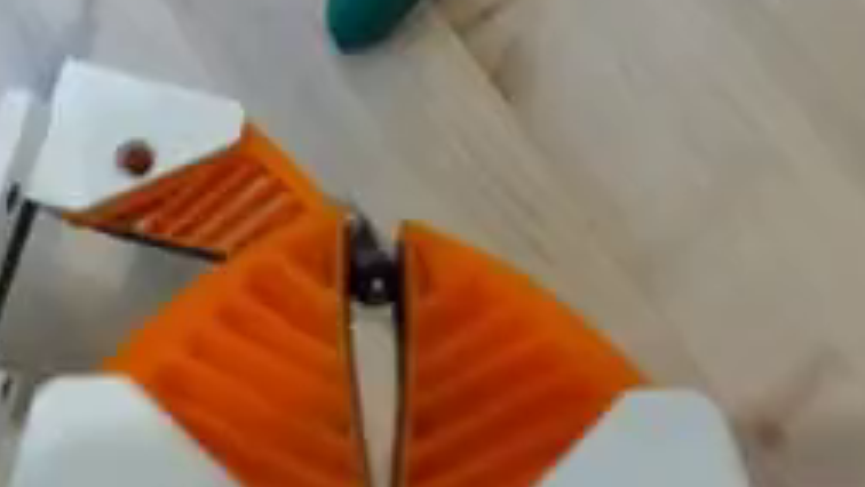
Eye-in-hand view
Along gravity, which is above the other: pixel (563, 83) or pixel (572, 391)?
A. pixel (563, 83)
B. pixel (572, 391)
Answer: B
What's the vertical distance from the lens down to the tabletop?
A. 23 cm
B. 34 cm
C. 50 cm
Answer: C
